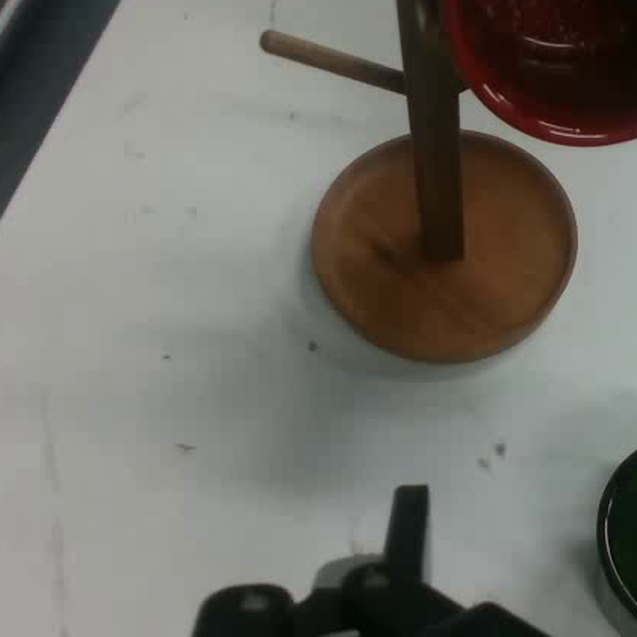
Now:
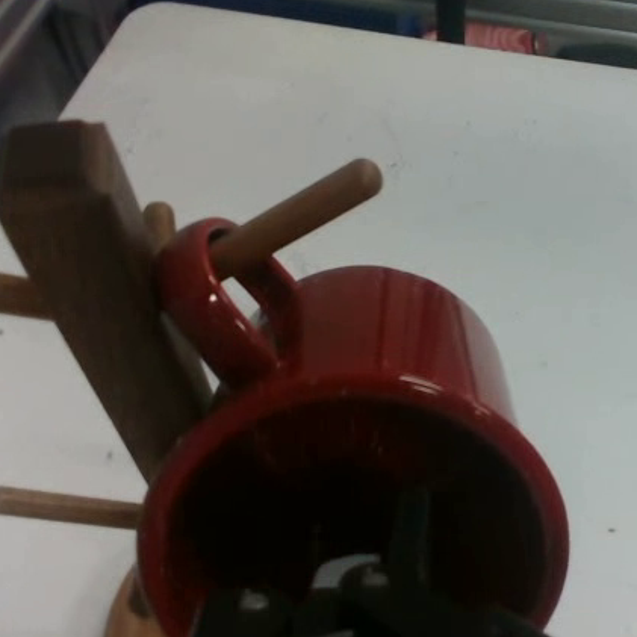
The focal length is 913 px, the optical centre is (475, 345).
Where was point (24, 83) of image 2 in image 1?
out of view
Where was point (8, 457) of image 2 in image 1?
[206, 115]
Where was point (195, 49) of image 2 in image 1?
out of view
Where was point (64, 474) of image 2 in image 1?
[255, 128]
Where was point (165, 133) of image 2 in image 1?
out of view
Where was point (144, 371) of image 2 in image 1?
out of view
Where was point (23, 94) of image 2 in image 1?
out of view
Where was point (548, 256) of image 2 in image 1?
out of view
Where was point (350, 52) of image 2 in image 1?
out of view
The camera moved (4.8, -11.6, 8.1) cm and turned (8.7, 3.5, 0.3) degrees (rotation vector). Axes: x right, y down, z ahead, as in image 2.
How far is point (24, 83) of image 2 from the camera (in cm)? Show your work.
In image 1: out of view, so can't triangulate
Estimated depth ≈ 97.7 cm
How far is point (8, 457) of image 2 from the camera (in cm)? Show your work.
In image 1: (206, 115)
Lens distortion: small
Without the rotation = (206, 115) rotated by (-8.7, -3.5, -0.3) degrees = (151, 257)
Parallax in y = 257 - 457 = -200 px
Pixels from centre = 257 - 345 = -88 px
Depth = (focal length × move down - pixels from centre × move ahead) / parallax = (913 × (-11.6) - (-88) × 8.1) / (-200) = (-10590.8 - (-712.8)) / (-200) = -9878 / (-200) = 49.4 cm
